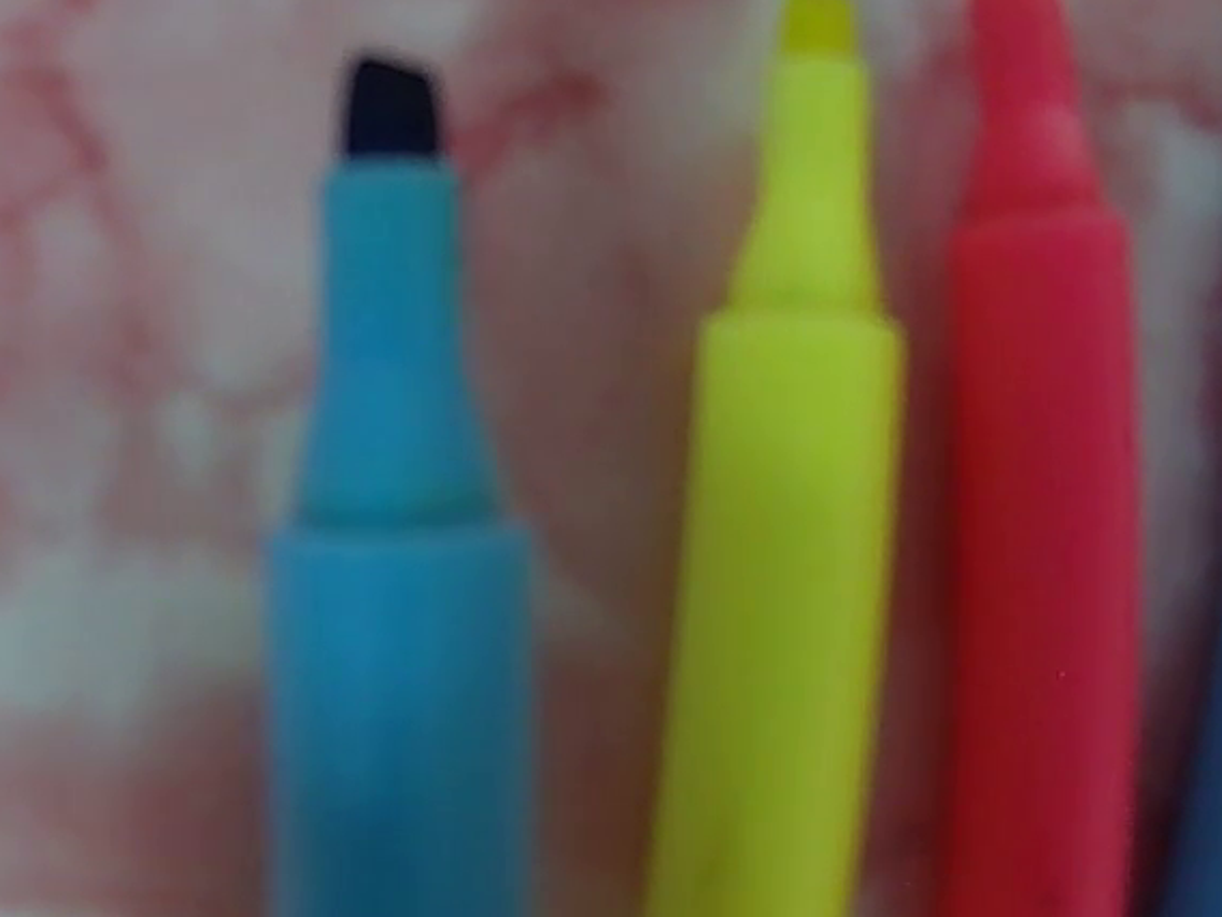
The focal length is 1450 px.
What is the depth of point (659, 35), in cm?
11.0
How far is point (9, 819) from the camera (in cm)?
10.1
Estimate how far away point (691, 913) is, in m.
0.09
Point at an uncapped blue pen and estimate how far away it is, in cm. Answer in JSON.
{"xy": [390, 481], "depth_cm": 7.7}
